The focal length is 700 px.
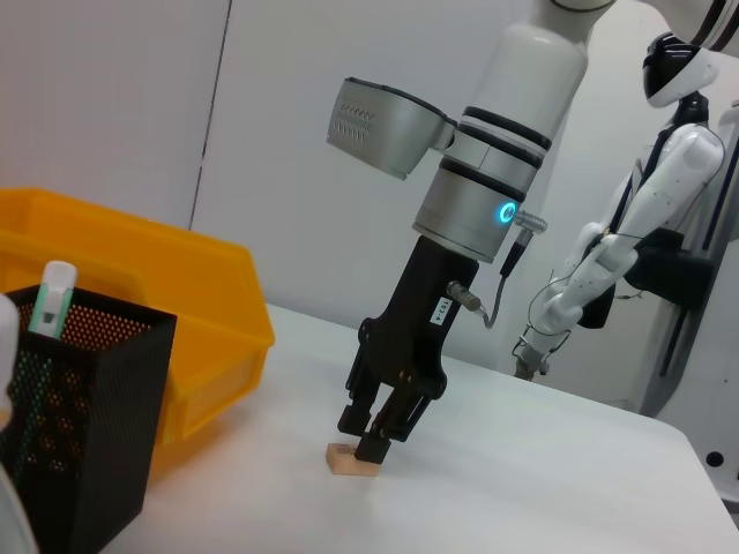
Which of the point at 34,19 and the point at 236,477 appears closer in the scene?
the point at 236,477

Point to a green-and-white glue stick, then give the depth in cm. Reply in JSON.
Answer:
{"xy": [50, 301], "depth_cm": 34.7}

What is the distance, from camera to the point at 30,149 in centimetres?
81.7

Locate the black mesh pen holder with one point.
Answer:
(81, 438)

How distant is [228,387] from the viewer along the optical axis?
1.493 ft

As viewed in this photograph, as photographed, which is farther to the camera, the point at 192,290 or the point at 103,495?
the point at 192,290

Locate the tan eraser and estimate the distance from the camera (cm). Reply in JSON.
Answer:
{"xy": [346, 459], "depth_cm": 46.2}

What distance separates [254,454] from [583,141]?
218.3cm

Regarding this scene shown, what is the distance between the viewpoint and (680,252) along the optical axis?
1.853 meters

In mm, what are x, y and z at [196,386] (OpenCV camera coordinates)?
(-94, 60, 400)

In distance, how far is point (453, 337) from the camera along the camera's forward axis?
0.803 meters

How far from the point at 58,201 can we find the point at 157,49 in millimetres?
298

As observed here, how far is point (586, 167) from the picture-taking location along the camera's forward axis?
7.885 ft

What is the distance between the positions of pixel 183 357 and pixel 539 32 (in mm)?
324

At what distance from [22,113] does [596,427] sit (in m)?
0.700

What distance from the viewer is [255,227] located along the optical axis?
32.62 inches

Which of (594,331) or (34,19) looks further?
(594,331)

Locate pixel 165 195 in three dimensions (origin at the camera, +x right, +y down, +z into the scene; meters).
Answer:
(-0.227, -0.098, 0.816)

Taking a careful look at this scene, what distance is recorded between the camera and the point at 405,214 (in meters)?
0.794

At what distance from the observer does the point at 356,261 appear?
2.666ft
